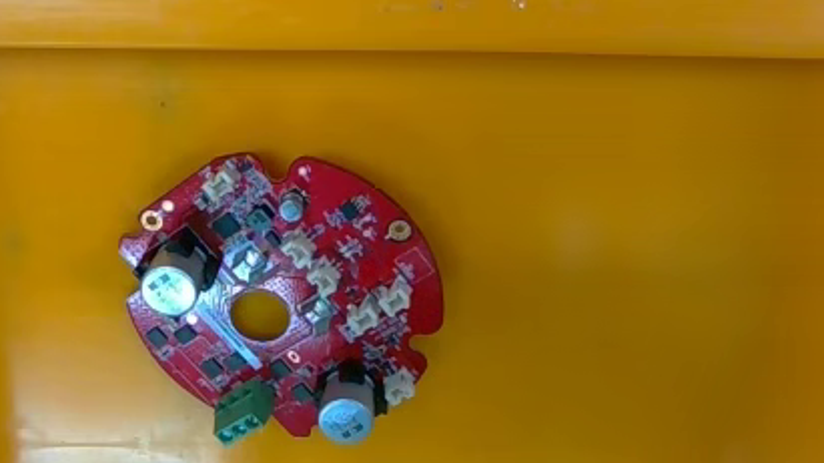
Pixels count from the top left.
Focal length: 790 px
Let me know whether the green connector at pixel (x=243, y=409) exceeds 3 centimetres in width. no
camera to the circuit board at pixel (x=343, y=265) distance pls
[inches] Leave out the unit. 8.7
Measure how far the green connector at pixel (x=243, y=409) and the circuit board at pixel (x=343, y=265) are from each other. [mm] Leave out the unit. 53
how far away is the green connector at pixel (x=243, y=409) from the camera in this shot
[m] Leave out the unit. 0.231
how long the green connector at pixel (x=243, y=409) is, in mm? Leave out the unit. 22
